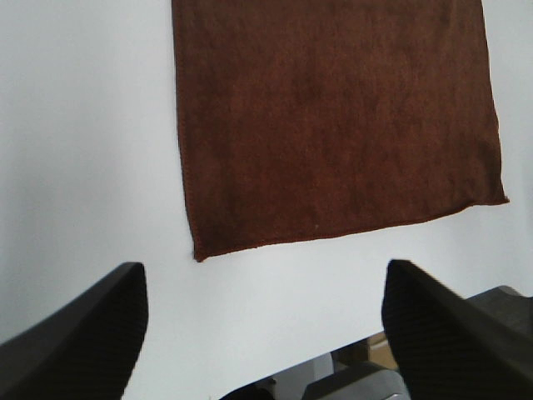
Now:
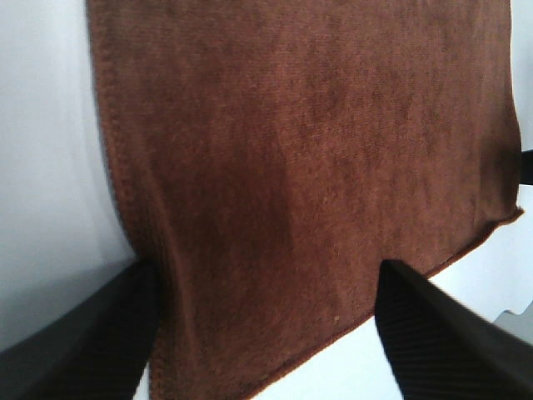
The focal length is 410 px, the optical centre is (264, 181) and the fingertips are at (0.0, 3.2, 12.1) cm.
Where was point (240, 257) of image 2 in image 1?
[248, 169]
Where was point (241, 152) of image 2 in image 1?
[249, 114]
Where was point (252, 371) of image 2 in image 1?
[255, 234]
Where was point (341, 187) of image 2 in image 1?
[319, 146]
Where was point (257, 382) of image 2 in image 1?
[257, 241]
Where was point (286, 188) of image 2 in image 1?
[278, 139]
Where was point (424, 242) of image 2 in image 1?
[397, 198]
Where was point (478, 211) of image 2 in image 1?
[458, 189]
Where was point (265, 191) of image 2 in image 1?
[264, 137]
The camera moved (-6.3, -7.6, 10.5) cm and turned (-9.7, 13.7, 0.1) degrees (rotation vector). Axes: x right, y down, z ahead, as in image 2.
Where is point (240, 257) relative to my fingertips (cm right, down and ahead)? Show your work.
In image 1: (248, 169)
Lens distortion: small
Without the rotation = (248, 169) rotated by (9.7, -13.7, -0.1) degrees = (145, 96)
Disparity in y = 96 − 257 = -161 px
Pixels from centre = 96 − 181 = -85 px
Depth = (focal length × move down − pixels from centre × move ahead) / disparity = (410 × (-7.6) − (-85) × 10.5) / (-161) = (-3116 − (-892.5)) / (-161) = -2223.5 / (-161) = 13.8 cm
Right of the camera = (x − centre x) × depth / focal length = (240 − 264) × 13.8 / 410 = -0.8 cm
Down from the camera = (y − centre y) × depth / focal length = (257 − 181) × 13.8 / 410 = 2.6 cm
From the fingertips = (right, down, depth) − fingertips = (-0.8, 2.6, 13.8) − (0.0, 3.2, 12.1) = (-0.8, -0.6, 1.7) cm
If I closed now, would that point be between the fingertips? no
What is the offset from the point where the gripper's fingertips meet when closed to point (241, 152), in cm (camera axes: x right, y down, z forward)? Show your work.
In image 1: (249, 114)
Lens distortion: small
Without the rotation = (249, 114) rotated by (9.7, -13.7, -0.1) degrees = (145, 36)
Disparity in y = 36 − 152 = -116 px
Pixels from centre = 36 − 181 = -145 px
Depth = (focal length × move down − pixels from centre × move ahead) / disparity = (410 × (-7.6) − (-145) × 10.5) / (-116) = (-3116 − (-1522.5)) / (-116) = -1593.5 / (-116) = 13.7 cm
Right of the camera = (x − centre x) × depth / focal length = (241 − 264) × 13.7 / 410 = -0.8 cm
Down from the camera = (y − centre y) × depth / focal length = (152 − 181) × 13.7 / 410 = -1.0 cm
From the fingertips = (right, down, depth) − fingertips = (-0.8, -1.0, 13.7) − (0.0, 3.2, 12.1) = (-0.8, -4.2, 1.6) cm
If I closed now, would that point be between the fingertips? no
